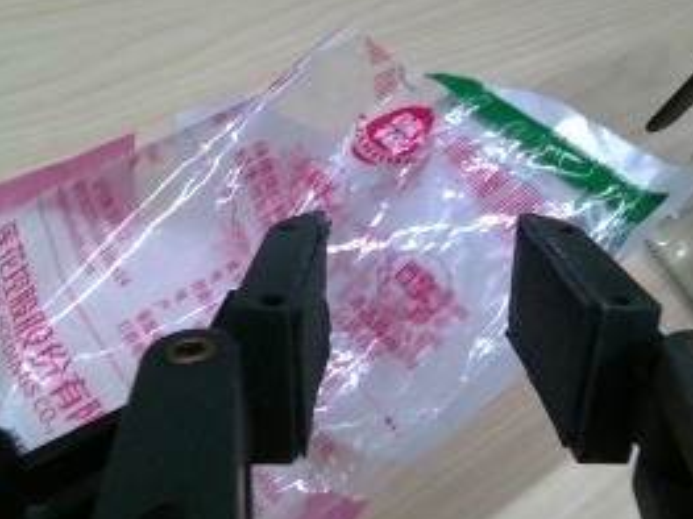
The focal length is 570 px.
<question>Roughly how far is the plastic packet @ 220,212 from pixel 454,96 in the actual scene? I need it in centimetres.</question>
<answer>8.7 cm</answer>
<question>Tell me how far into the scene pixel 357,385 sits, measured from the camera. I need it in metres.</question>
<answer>0.148 m</answer>
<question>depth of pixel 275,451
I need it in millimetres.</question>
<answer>83 mm</answer>
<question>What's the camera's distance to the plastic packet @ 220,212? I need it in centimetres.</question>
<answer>15.8 cm</answer>
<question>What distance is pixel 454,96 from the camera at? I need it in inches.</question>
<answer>7.4 in</answer>
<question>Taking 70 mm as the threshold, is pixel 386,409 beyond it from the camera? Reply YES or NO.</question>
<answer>YES</answer>
